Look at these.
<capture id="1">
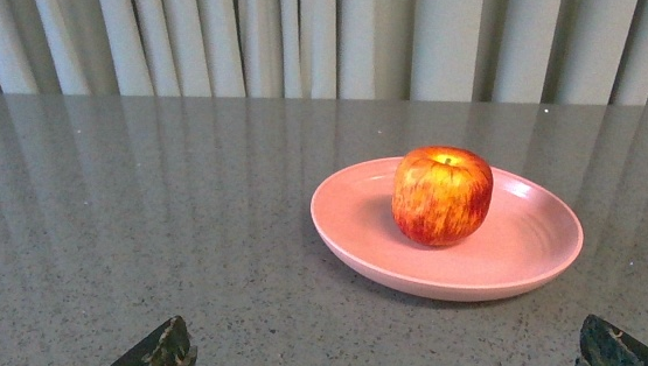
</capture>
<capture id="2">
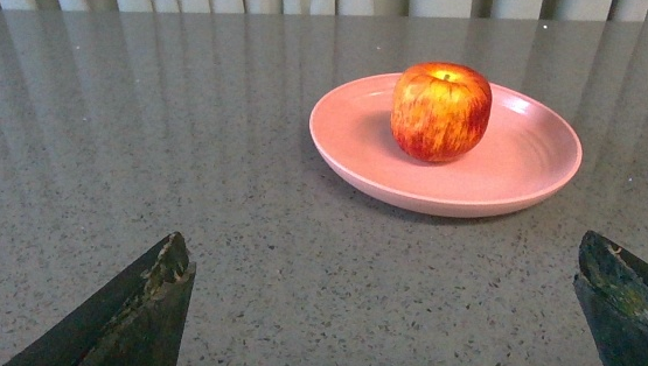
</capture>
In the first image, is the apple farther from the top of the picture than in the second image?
yes

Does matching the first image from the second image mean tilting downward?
no

